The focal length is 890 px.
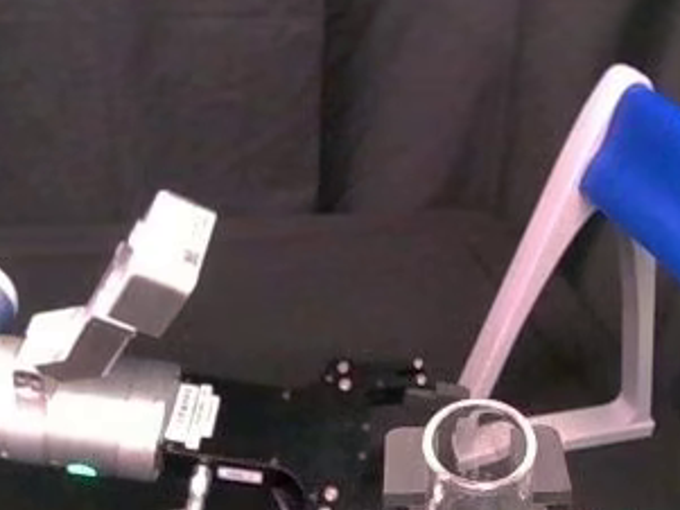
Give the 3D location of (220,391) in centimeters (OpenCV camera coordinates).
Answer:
(-5.9, 6.7, 45.7)

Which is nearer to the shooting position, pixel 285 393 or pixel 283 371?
pixel 285 393

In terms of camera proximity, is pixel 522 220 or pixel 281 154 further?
pixel 522 220

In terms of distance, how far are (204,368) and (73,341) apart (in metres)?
0.311

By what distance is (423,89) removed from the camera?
0.859 meters

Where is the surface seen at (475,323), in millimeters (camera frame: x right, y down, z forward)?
(116, 58, 762)

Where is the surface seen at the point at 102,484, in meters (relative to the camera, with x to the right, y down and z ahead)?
(-0.144, 0.139, 0.570)

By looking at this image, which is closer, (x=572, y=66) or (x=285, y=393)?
(x=285, y=393)

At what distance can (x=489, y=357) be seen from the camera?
1.858ft

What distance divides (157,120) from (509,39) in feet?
1.123

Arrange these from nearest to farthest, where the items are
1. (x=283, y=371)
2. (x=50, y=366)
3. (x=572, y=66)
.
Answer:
(x=50, y=366), (x=283, y=371), (x=572, y=66)

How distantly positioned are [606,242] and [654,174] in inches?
22.03

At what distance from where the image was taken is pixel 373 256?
2.770 ft

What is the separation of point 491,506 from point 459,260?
72.3cm

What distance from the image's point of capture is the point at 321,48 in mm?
809

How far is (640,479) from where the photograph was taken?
61.3 centimetres

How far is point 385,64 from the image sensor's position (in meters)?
0.839

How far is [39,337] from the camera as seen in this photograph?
1.344ft

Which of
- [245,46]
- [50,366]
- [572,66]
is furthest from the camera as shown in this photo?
[572,66]

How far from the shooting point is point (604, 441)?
2.103 ft

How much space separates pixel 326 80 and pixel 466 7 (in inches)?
5.87

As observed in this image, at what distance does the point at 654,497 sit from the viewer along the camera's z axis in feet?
1.967

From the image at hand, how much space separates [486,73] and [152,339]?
1.329ft
